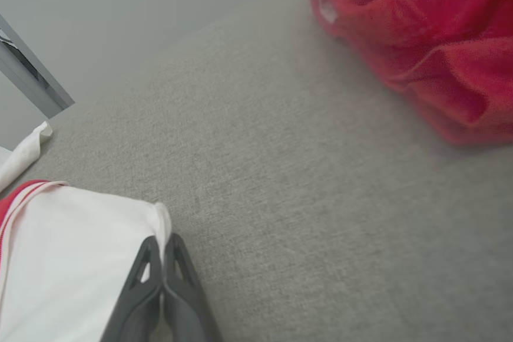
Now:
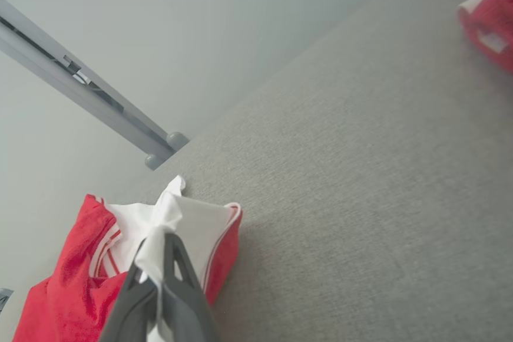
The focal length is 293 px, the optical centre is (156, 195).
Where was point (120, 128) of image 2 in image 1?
[25, 90]
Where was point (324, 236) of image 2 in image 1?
[146, 175]
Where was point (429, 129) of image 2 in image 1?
[264, 81]
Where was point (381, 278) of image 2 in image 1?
[179, 211]
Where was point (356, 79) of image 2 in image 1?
[225, 45]
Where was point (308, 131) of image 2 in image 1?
[172, 86]
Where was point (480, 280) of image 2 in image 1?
[263, 210]
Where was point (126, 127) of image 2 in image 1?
[32, 90]
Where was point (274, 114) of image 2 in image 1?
[152, 73]
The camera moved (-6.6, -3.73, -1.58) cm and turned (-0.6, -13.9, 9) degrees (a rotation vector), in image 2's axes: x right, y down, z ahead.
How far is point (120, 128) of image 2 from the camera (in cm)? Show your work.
Same point in image 1: (25, 90)
Lens distortion: small
Without the rotation = (25, 90) rotated by (0.6, 13.9, -9) degrees = (89, 110)
Shift in x = 89 - 120 = -31 px
Pixels from centre = 89 - 156 = -67 px
Depth = (focal length * move right - pixels from centre * move ahead) / shift = (293 * (-6.6) - (-67) * (-1.58)) / (-31) = (-1933.8 - 105.86) / (-31) = -2039.66 / (-31) = 65.8 cm
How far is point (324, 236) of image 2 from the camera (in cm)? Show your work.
Same point in image 1: (146, 175)
Lens distortion: small
Without the rotation = (146, 175) rotated by (0.6, 13.9, -9) degrees = (214, 168)
Shift in x = 214 - 324 = -110 px
Pixels from centre = 214 - 156 = 58 px
Depth = (focal length * move right - pixels from centre * move ahead) / shift = (293 * (-6.6) - 58 * (-1.58)) / (-110) = (-1933.8 - (-91.64)) / (-110) = -1842.16 / (-110) = 16.7 cm
